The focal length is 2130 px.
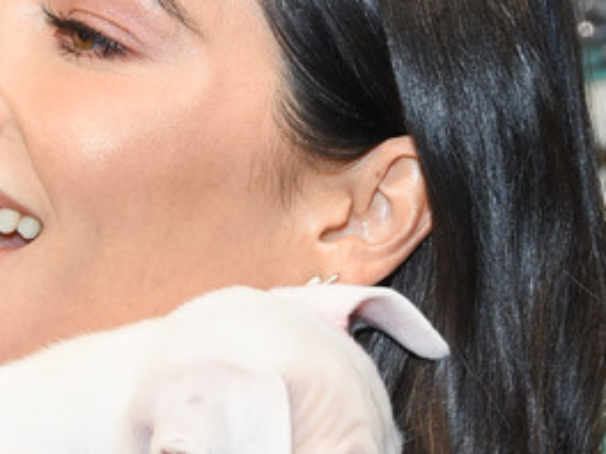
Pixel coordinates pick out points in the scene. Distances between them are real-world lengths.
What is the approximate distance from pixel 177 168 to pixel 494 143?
0.57ft

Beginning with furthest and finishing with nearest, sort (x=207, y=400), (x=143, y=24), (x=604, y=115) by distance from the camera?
(x=604, y=115), (x=143, y=24), (x=207, y=400)

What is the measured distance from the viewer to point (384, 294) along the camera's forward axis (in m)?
1.03

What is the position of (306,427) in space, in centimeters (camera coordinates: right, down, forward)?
(0, 9, 96)

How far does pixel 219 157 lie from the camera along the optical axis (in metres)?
1.10

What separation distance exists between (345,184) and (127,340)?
18 cm

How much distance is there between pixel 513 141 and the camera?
1151 mm

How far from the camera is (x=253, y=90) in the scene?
110cm

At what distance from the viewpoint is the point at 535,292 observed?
1.17 metres

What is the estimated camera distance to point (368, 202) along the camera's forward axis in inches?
45.3

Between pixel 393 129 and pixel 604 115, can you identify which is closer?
pixel 393 129

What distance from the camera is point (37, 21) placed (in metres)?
1.10

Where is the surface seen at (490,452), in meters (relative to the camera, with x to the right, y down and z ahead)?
(0.10, 0.12, 1.13)

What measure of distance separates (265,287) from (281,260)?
2 cm

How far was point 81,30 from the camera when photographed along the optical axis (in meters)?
1.09

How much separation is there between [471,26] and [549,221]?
12cm

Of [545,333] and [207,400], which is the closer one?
[207,400]

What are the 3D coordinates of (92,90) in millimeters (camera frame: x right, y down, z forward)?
(-107, -70, 1079)

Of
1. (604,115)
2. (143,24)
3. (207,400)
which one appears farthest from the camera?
(604,115)

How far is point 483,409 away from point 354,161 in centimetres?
15

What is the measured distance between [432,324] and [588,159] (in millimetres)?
138

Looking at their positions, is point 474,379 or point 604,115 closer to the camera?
point 474,379

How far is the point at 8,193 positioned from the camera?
1078 millimetres
